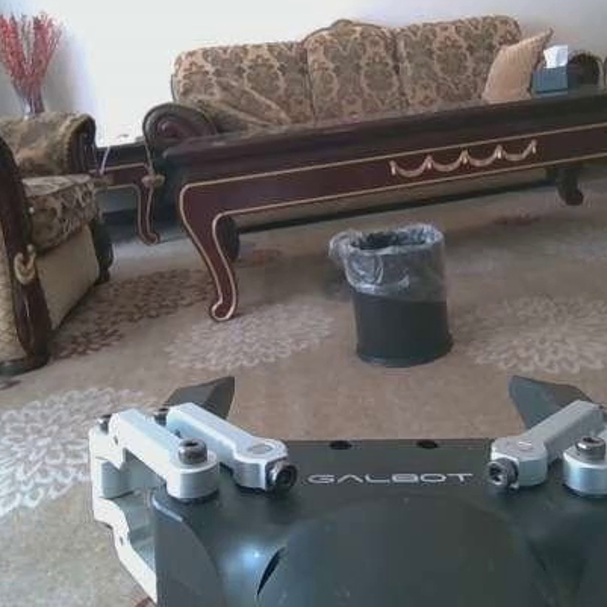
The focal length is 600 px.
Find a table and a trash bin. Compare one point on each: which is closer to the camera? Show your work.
Table: pixel (459, 153), depth: about 175.9 cm
Trash bin: pixel (401, 294), depth: about 126.2 cm
Compare the depths: 126.2 < 175.9
Answer: trash bin
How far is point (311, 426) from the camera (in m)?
1.122
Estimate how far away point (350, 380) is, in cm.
128.3
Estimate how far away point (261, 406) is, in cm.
122.0
